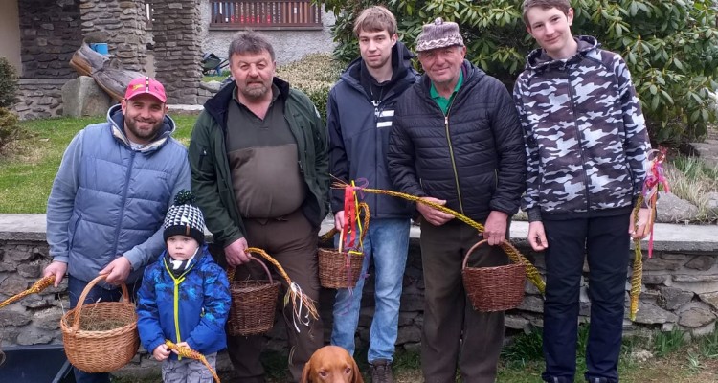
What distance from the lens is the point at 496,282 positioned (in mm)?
3676

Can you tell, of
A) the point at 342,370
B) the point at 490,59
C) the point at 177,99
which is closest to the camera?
the point at 342,370

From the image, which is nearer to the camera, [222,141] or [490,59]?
[222,141]

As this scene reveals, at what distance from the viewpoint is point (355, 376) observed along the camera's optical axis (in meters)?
3.51

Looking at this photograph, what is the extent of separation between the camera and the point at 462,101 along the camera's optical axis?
371 cm

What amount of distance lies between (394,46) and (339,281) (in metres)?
1.36

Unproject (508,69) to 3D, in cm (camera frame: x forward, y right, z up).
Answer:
(623, 131, 107)

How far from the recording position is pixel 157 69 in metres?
15.7

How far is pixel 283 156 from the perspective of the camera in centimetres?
380

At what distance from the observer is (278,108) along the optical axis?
12.8 feet

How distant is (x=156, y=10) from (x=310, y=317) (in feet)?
43.8

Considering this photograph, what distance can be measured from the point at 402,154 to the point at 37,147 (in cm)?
643

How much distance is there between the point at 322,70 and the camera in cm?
984

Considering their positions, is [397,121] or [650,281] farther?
[650,281]

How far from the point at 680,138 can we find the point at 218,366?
4976 millimetres

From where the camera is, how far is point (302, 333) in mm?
4012

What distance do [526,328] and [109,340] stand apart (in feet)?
8.78

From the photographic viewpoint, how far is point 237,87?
3895 millimetres

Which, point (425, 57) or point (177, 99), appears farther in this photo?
point (177, 99)

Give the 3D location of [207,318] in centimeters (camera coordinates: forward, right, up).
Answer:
(351, -75, -63)

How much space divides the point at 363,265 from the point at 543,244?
3.35 ft

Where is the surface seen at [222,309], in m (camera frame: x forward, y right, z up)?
(3.54, -0.68, -0.59)

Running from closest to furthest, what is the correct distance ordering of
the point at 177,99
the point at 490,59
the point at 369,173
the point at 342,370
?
the point at 342,370, the point at 369,173, the point at 490,59, the point at 177,99
